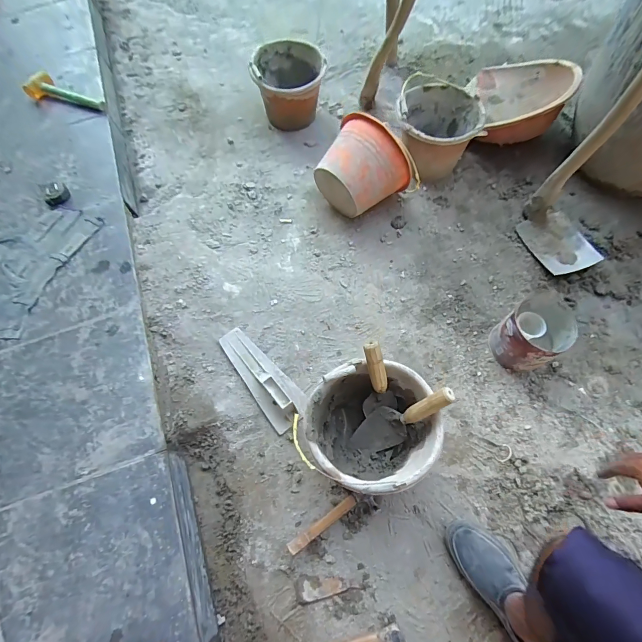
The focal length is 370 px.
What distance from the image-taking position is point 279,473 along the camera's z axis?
920 millimetres

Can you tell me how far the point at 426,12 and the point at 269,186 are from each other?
1.289 metres

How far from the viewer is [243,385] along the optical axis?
3.242 ft

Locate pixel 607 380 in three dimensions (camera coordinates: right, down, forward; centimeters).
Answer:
(78.1, 16.3, 101.6)

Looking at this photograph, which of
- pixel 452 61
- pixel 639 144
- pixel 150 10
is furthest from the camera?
pixel 150 10

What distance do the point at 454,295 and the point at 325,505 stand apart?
69.2 centimetres

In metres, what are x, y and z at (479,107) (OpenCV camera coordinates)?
(0.501, -0.676, 1.181)

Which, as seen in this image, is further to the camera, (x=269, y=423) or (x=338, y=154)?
(x=338, y=154)

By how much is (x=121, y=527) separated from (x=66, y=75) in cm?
167.2

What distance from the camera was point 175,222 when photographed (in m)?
1.209

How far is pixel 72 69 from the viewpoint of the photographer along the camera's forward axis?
1.497 meters

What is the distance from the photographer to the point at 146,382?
944 millimetres

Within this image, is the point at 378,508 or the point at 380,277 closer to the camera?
the point at 378,508

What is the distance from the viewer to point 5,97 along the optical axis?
4.788 ft

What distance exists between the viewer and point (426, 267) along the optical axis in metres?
1.167

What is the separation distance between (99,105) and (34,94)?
267 millimetres

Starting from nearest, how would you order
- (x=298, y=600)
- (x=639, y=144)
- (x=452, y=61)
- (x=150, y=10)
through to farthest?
(x=298, y=600) → (x=639, y=144) → (x=452, y=61) → (x=150, y=10)

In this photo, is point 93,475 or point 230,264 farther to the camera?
point 230,264

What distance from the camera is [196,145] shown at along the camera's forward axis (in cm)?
140.3

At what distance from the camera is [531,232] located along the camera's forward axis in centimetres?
121.3

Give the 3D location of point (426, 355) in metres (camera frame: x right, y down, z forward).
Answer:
(0.295, 0.098, 1.048)

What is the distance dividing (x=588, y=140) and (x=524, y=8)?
1.305m

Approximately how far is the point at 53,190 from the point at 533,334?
152.5 centimetres
